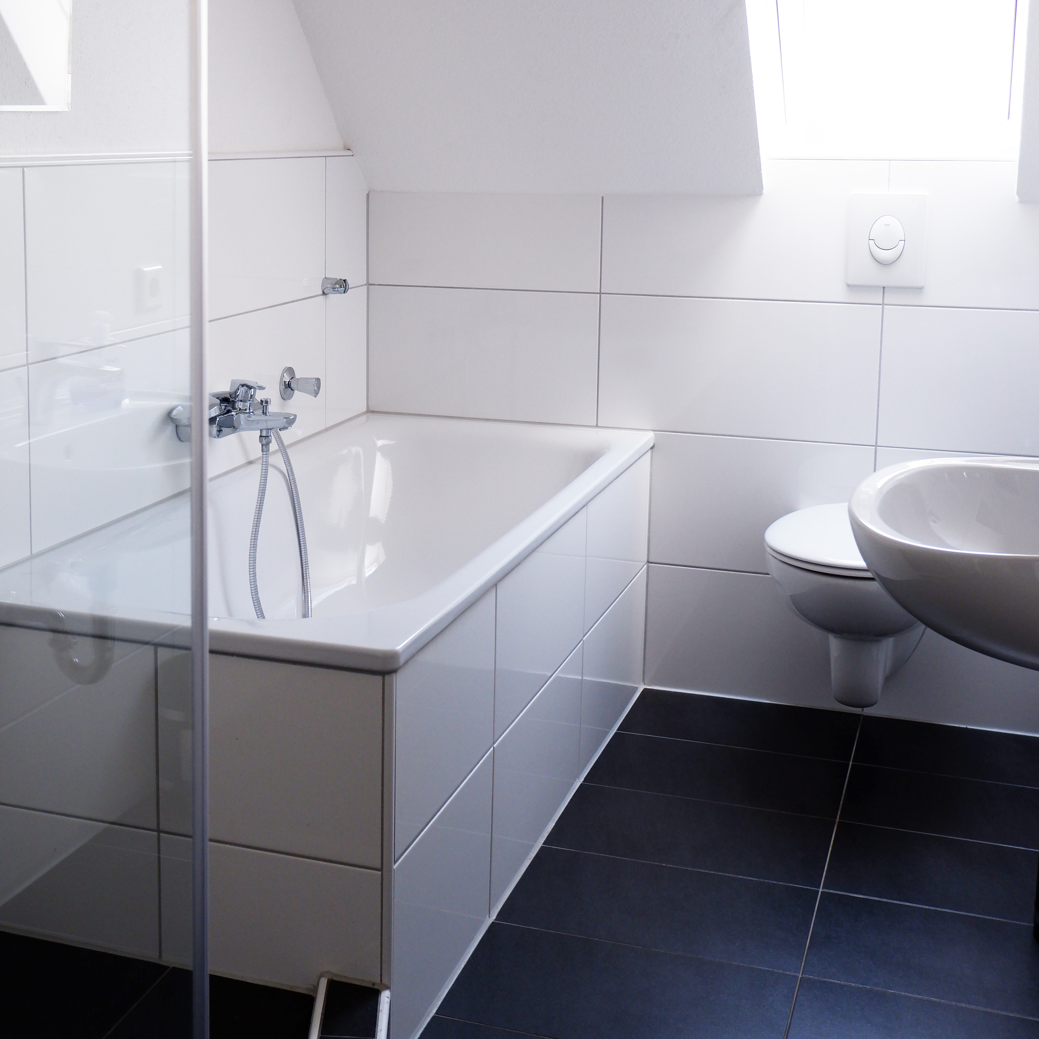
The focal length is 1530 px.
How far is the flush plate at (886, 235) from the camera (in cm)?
324.4
